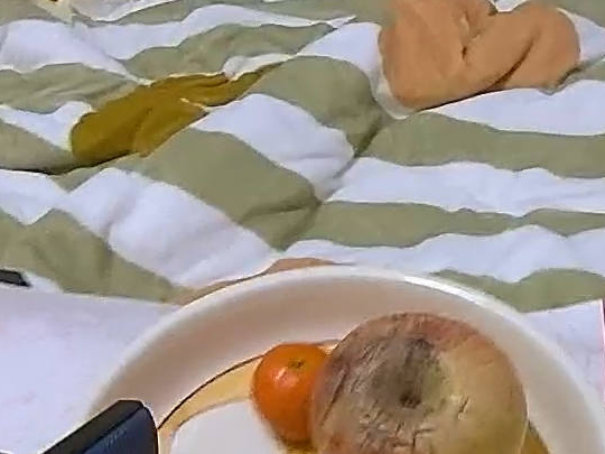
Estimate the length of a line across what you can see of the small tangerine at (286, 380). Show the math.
Real size ≈ 3.7 cm
Edges: (275, 436), (294, 343)
Apparent size = √((294 - 275)² + (436 - 343)²) = 95 px
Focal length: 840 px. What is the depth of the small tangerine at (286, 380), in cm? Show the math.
Depth = focal length × real size / apparent size = 840 × 3.7 / 95 = 32.7 cm
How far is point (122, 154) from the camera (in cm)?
78.7
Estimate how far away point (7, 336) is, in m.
0.364
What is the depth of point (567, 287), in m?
0.553
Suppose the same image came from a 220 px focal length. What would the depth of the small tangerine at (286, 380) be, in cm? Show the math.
Depth = focal length × real size / apparent size = 220 × 3.7 / 95 = 8.6 cm
